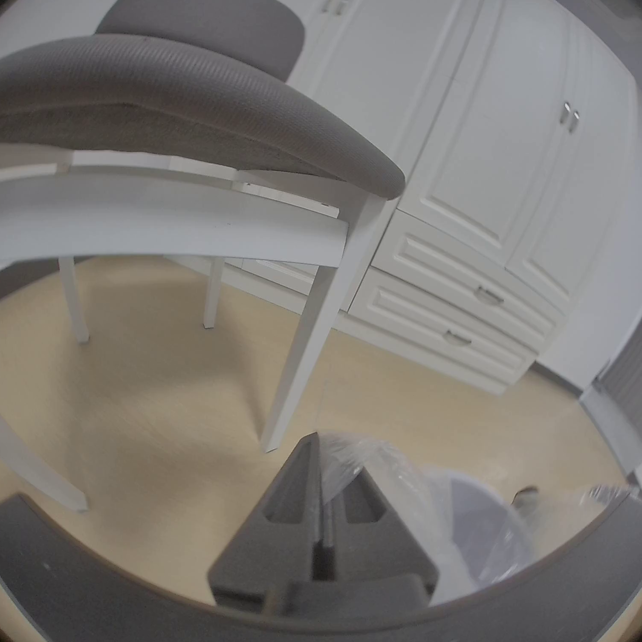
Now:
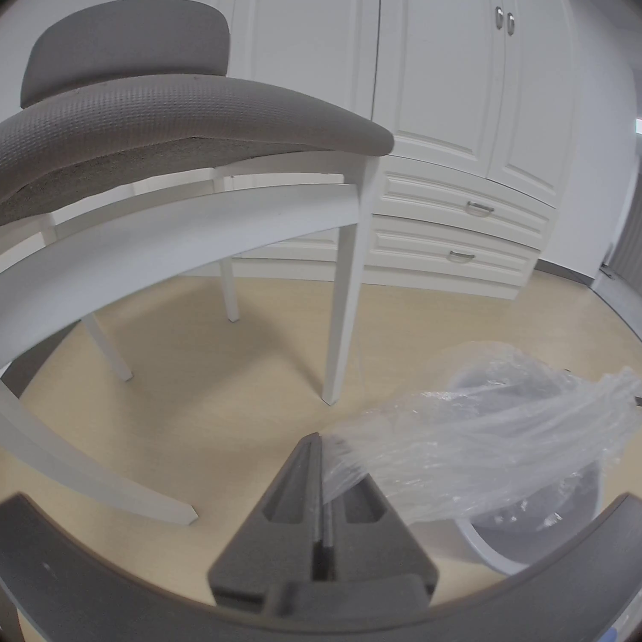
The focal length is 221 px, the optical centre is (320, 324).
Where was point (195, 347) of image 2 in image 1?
[157, 339]
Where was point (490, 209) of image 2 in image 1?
[499, 299]
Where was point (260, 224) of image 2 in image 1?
[202, 229]
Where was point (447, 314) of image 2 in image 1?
[425, 392]
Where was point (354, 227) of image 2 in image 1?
[336, 268]
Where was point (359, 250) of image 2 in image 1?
[334, 299]
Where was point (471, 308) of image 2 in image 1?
[452, 393]
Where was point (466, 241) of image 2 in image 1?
[466, 324]
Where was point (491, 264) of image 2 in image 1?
[485, 354]
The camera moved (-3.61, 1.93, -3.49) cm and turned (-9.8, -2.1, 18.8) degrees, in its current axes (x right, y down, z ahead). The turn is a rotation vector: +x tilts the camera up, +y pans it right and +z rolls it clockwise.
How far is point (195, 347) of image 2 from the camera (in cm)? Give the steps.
Match in image 1: (157, 339)
Lens distortion: too large to triangulate
Depth ≈ 52.4 cm
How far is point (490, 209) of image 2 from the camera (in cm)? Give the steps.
Match in image 1: (499, 299)
Lens distortion: too large to triangulate
Depth ≈ 56.9 cm
